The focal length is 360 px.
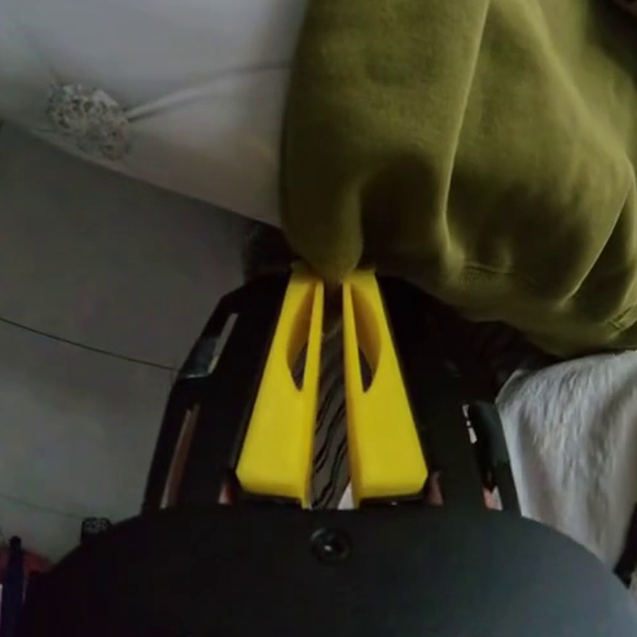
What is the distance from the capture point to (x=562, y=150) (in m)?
0.130

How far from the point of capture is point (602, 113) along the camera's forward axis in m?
0.151

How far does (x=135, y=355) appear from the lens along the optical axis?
108.9 cm

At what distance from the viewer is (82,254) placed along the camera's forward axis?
3.042 feet

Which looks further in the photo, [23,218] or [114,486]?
[114,486]

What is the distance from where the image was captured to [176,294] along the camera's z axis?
3.449ft

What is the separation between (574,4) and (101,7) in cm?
23.7

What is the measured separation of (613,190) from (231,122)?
19.7 cm

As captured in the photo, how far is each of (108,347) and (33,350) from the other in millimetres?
265

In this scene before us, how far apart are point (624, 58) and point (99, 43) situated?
30.1cm

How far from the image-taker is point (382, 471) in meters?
0.068

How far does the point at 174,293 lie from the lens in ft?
3.441

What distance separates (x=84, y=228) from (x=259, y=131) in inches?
40.51

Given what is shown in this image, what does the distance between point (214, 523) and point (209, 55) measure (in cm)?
13.4

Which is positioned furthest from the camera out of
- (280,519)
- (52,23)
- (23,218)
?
(23,218)

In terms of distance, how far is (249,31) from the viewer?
0.100 meters

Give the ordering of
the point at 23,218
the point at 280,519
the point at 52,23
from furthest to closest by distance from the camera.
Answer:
the point at 23,218 > the point at 52,23 > the point at 280,519

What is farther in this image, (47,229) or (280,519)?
(47,229)

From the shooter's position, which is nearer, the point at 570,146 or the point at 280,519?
the point at 280,519

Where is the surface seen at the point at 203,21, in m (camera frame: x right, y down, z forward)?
(-0.041, -0.099, 0.094)

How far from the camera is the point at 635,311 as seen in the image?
23.0 centimetres

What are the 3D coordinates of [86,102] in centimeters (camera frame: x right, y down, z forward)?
(-8.9, -7.6, 10.4)

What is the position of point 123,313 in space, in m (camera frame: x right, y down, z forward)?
(-0.596, 0.001, 1.032)
